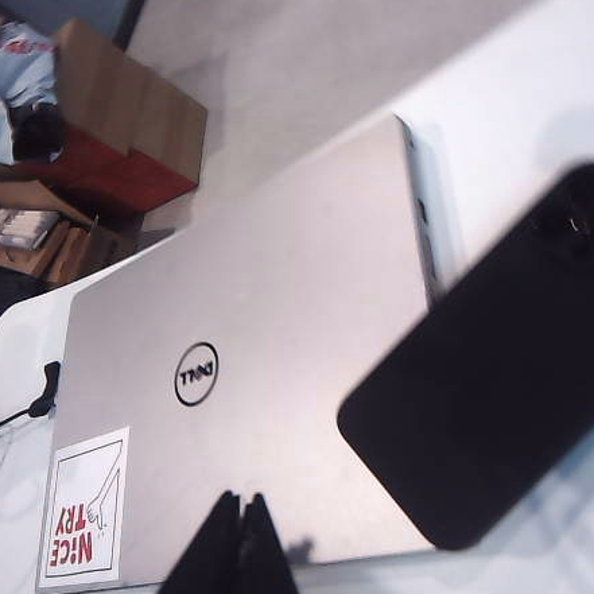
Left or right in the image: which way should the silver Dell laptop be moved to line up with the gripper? Right
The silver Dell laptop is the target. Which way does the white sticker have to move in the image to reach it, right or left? Right
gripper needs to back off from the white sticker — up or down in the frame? Up
